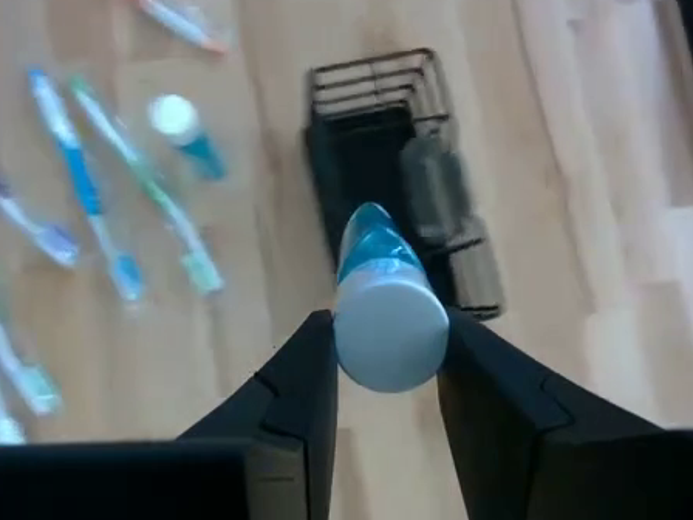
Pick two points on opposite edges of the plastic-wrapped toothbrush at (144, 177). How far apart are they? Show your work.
Physical size: about 18.3 cm
Edge pixels: (81, 78), (216, 289)
Size in the image = sqrt((216 - 81)^2 + (289 - 78)^2) = 250 px
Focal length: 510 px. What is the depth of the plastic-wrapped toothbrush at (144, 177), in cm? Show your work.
Distance = focal length * physical size / size in the image = 510 * 18.3 / 250 = 37.3 cm
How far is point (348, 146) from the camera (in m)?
0.364
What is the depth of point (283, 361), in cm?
8.0
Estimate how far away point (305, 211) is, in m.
0.366
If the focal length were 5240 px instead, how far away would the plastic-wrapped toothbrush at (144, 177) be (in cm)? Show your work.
Distance = focal length * physical size / size in the image = 5240 * 18.3 / 250 = 383.6 cm
